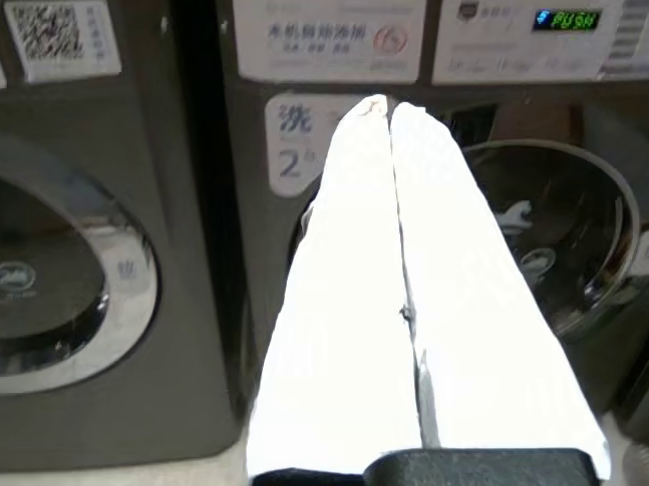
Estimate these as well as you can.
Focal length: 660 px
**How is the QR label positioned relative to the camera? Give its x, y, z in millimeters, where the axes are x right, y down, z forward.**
(-275, -144, 676)

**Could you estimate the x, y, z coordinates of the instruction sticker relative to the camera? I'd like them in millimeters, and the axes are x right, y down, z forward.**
(-15, -138, 691)

